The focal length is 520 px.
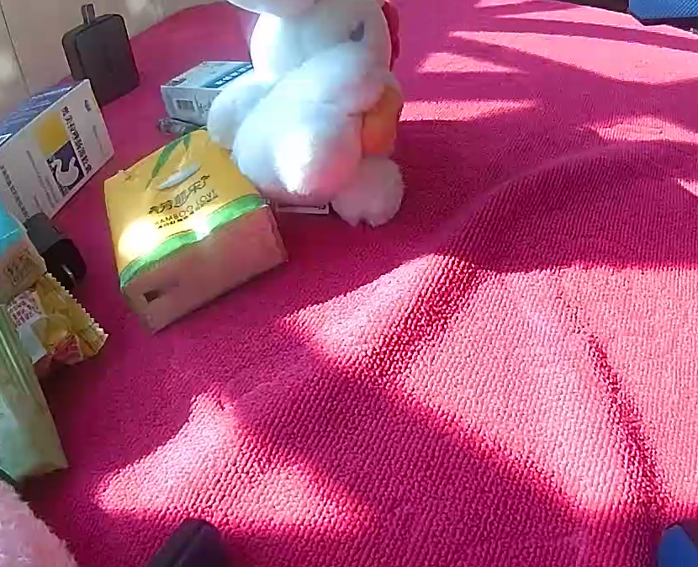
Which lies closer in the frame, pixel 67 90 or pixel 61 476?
pixel 61 476

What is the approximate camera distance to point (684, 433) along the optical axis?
0.109 meters

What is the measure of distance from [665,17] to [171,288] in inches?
8.41

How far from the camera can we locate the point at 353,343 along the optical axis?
0.147 metres

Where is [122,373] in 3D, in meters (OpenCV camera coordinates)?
(-0.073, 0.026, 0.153)

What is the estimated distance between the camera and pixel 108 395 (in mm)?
147

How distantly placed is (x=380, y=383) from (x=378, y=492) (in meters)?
0.031

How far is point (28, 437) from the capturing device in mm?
122

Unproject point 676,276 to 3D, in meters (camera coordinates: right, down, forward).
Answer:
(0.109, -0.006, 0.149)

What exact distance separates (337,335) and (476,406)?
4.6cm

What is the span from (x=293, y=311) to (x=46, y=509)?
98mm

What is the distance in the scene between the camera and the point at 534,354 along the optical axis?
13.6cm

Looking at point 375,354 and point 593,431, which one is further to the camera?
point 375,354

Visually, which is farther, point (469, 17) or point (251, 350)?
point (469, 17)

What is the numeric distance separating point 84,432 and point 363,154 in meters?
0.123

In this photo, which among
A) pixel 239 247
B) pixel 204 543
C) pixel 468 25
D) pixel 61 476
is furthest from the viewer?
pixel 468 25

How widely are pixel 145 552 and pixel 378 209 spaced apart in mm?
129

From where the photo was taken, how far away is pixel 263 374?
145 millimetres

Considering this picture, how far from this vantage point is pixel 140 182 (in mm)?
183

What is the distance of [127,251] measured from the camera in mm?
156

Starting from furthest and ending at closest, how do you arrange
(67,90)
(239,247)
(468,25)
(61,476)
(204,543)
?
1. (468,25)
2. (67,90)
3. (239,247)
4. (61,476)
5. (204,543)

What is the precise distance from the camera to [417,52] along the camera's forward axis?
32.1cm

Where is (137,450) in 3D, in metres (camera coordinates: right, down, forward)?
(-0.061, 0.044, 0.132)
